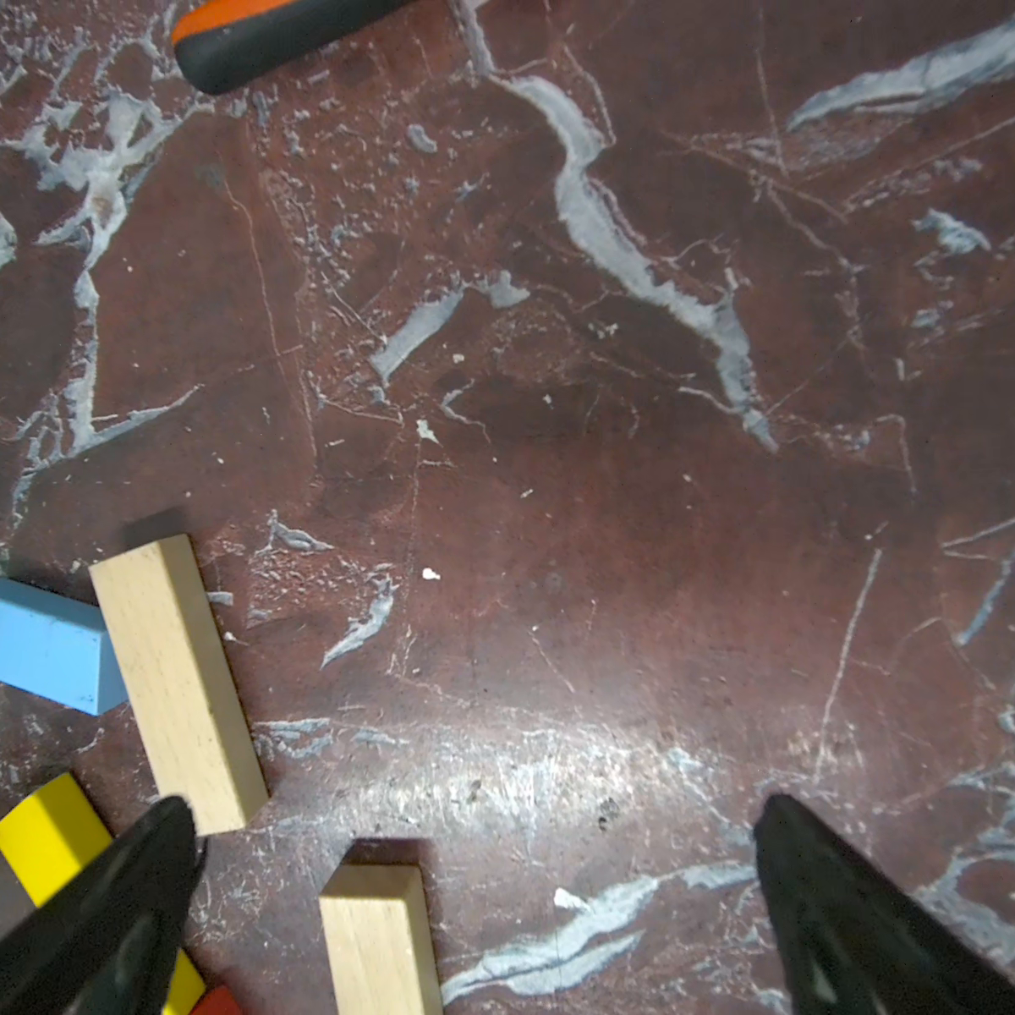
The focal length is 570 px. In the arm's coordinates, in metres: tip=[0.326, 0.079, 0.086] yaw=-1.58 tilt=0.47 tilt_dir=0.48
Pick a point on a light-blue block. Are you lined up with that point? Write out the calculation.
Light-blue block: pixel (37, 643)
Going straight down, the gripper lands at: (536, 668)
Gap right in the picture ≈ -0.168 m
Gap up in the picture ≈ -0.002 m
Picture right, in the arm's axes = (cos(yaw), sin(yaw)) = (cos(-1.58), sin(-1.58)) = (-0.009, -1.000)
Picture up, in the arm's axes = (-sin(yaw), cos(yaw)) = (1.000, -0.009)
Move = gap right · picture right + gap up · picture up = -0.168 · (-0.009, -1.000) + (-0.002) · (1.000, -0.009) = (0.000, 0.168) m
Goal = tip + move = (0.326, 0.079) + (0.000, 0.168) = (0.326, 0.247) m
Distance to move = √(0.000² + 0.168²) = 0.168 m
Lined up (within 0.02 m)? 0.168 ≥ 0.02, so no
